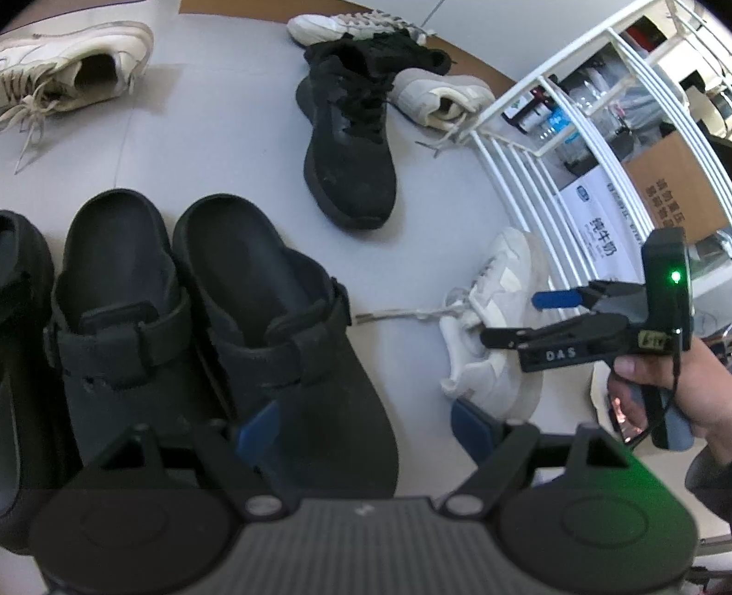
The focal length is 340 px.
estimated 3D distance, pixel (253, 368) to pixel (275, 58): 20 inches.
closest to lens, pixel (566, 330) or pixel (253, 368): Pixel (253, 368).
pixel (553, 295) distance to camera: 12 inches.
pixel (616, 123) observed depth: 29 inches.
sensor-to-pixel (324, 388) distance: 8 inches.
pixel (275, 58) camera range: 18 inches.
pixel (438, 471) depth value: 12 inches.
